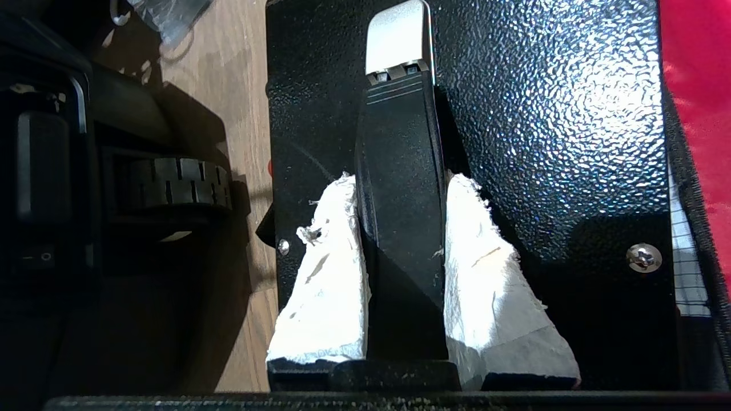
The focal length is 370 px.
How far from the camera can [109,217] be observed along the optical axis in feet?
1.094

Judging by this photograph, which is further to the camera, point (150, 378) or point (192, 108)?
point (192, 108)

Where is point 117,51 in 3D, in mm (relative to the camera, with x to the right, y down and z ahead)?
(-463, -289, 672)

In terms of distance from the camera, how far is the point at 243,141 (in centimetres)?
45.3

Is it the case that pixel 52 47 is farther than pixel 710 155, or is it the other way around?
pixel 52 47

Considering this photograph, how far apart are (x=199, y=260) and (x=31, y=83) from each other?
0.800ft

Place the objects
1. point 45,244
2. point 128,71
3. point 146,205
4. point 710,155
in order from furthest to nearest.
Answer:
point 128,71 > point 146,205 > point 45,244 > point 710,155

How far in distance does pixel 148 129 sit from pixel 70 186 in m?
0.167

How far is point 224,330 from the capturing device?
0.459 m

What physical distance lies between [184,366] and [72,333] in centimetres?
20.4

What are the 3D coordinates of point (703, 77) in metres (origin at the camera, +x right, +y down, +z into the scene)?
(0.213, -0.082, 0.230)

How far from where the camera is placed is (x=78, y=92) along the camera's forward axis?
33.5 centimetres

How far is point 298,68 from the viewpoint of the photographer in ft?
0.595

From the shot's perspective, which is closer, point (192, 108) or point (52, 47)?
point (52, 47)

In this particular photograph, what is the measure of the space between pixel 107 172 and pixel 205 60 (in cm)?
24.0

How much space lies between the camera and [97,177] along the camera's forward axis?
1.077ft

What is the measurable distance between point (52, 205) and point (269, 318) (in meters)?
0.231

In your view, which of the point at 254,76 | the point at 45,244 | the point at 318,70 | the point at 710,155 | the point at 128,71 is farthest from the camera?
the point at 128,71

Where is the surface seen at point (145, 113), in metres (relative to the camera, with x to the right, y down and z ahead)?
(-0.285, -0.121, 0.469)

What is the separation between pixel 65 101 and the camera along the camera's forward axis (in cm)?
32.7

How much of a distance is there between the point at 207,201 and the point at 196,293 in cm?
14.7

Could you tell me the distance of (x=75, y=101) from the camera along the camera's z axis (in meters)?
0.331

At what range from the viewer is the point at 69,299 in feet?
0.940
